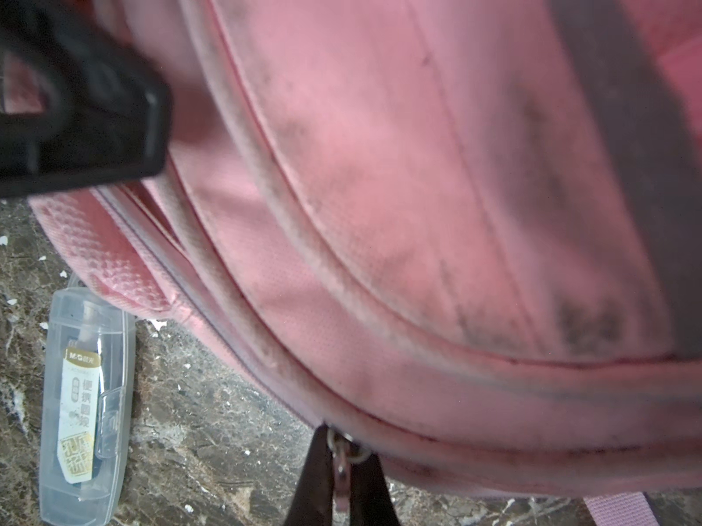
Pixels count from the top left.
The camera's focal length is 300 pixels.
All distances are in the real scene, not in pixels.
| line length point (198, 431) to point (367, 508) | 0.148 m |
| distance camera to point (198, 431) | 0.167 m |
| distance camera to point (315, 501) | 0.062 m |
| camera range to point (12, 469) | 0.181 m |
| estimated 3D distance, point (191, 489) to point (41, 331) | 0.131 m |
